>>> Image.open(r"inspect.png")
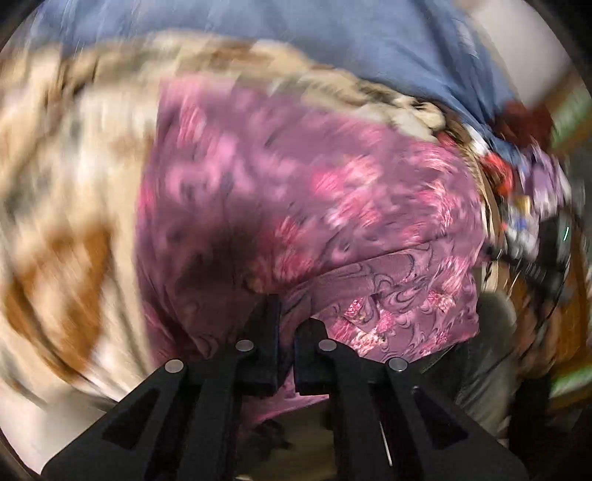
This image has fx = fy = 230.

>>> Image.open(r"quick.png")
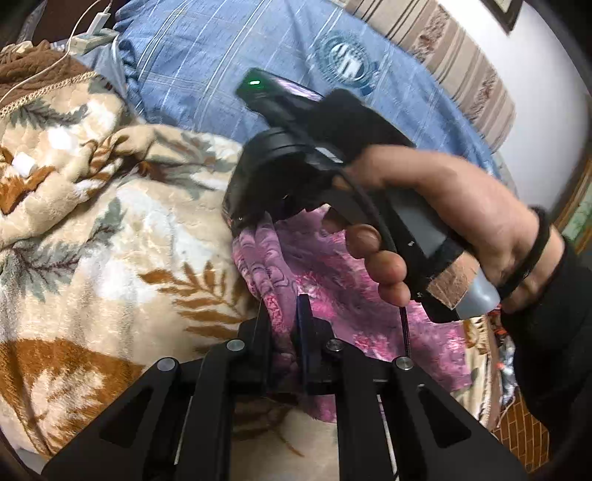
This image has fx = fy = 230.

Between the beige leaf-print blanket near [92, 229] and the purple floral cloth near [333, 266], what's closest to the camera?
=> the beige leaf-print blanket
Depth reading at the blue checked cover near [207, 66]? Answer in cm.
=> approximately 30.4cm
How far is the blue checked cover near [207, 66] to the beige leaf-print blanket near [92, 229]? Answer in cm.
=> approximately 34.7cm
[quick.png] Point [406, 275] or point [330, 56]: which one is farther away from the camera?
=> point [330, 56]
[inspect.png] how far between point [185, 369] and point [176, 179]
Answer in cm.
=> approximately 11.0cm
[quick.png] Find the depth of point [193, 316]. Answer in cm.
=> approximately 15.6cm
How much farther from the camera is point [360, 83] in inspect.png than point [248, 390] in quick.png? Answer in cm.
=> 28.5cm
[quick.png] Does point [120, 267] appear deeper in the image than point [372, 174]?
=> yep
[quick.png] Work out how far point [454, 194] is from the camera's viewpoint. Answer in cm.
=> approximately 7.5cm
